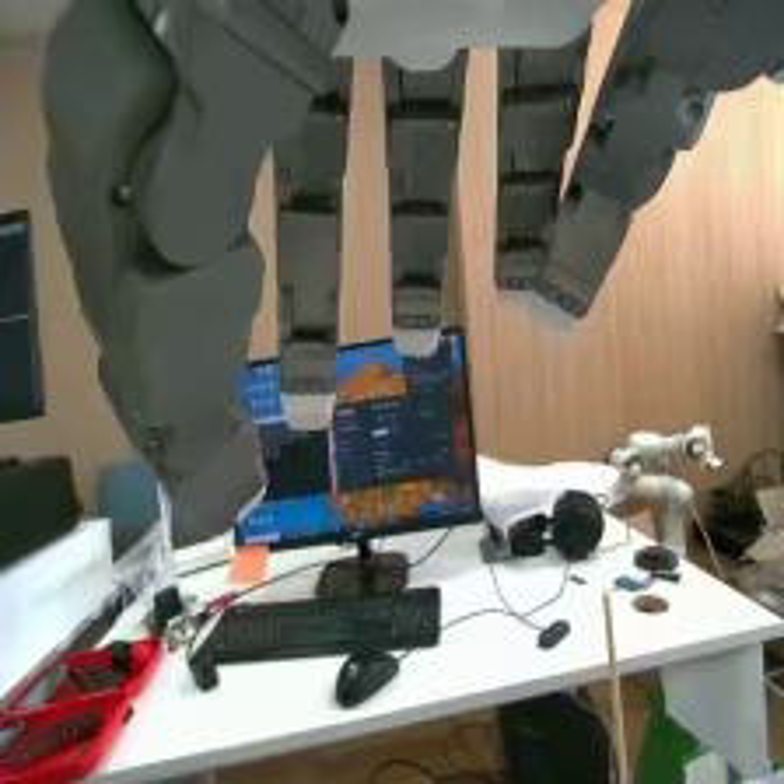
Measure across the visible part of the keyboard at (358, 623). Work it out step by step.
Physical span ≈ 43.8 cm
Edges: (210, 636), (440, 616)
Span in pixels = √((440 − 210)² + (636 − 616)²) = 231 px
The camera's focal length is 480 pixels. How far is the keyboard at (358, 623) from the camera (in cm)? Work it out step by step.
Depth = focal length × physical span ÷ span in pixels = 480 × 43.8 ÷ 231 = 91.0 cm
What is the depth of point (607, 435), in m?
2.722
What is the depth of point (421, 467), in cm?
104.8
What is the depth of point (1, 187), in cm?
253.8
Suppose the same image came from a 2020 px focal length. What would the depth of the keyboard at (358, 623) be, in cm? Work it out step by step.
Depth = focal length × physical span ÷ span in pixels = 2020 × 43.8 ÷ 231 = 383.0 cm
